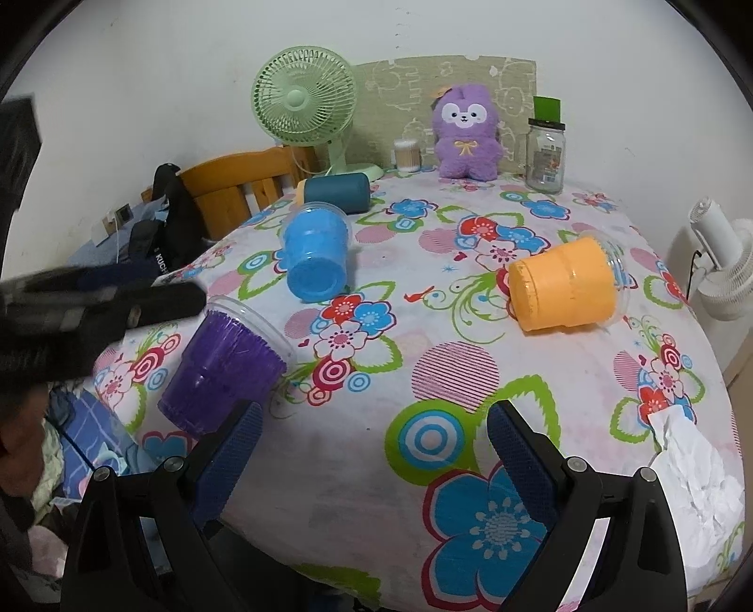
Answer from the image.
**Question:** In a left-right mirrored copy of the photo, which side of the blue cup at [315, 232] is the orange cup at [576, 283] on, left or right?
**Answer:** left

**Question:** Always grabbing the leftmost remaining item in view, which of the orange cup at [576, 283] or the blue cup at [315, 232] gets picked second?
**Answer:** the orange cup

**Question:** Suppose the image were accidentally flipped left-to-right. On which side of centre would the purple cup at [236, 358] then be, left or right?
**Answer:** right

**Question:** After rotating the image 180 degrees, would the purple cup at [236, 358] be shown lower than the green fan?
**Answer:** no

